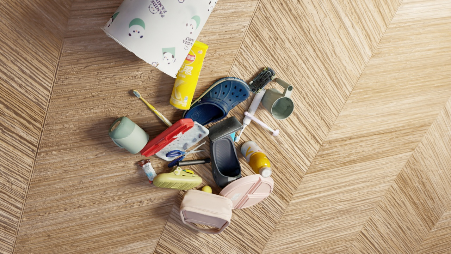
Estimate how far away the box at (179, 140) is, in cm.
107.7
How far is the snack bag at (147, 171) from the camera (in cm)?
115.1
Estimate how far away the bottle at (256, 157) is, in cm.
115.4
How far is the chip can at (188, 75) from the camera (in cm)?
101.3
